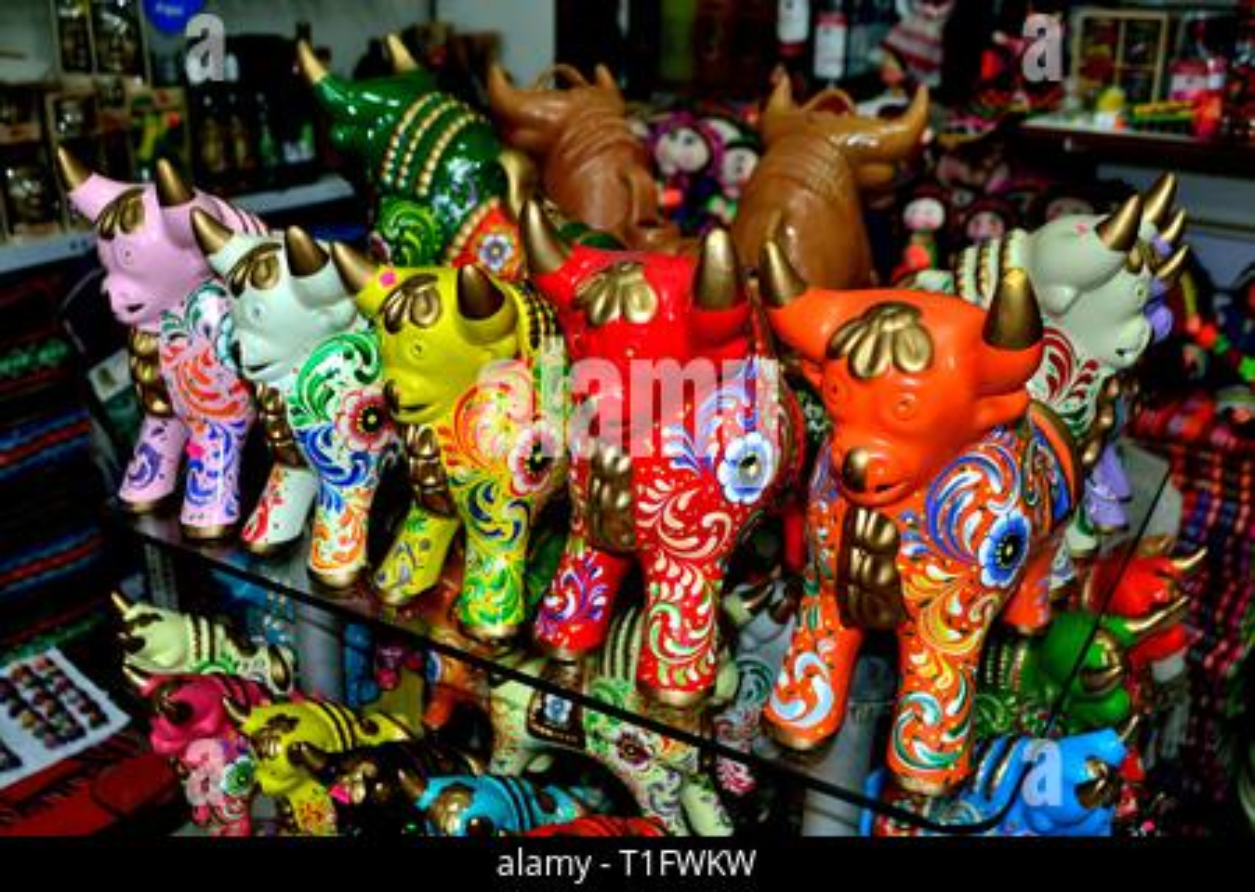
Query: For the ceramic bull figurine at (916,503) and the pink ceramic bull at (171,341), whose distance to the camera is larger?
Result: The pink ceramic bull
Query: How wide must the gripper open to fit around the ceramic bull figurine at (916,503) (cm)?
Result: 11 centimeters
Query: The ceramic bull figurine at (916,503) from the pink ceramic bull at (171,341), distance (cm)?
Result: 43 centimeters
